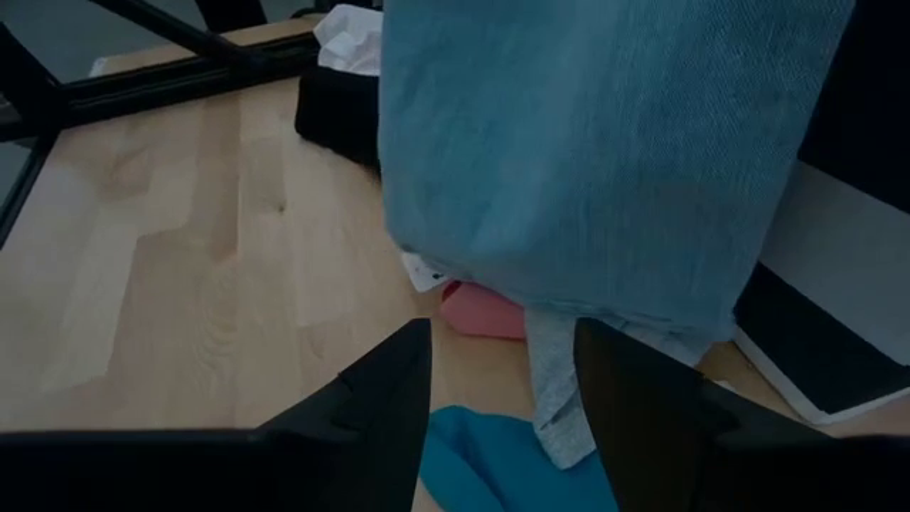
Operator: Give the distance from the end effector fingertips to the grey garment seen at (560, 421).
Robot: The grey garment seen at (560, 421) is 6.3 inches away.
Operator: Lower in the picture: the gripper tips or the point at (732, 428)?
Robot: In the picture, the point at (732, 428) appears lower than the gripper tips.
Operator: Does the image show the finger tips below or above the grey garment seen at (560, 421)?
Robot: In the image, the finger tips are above the grey garment seen at (560, 421).
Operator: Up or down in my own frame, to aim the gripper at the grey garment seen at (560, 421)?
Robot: To aim directly at the grey garment seen at (560, 421), the end effector must shift, in its own frame, down.
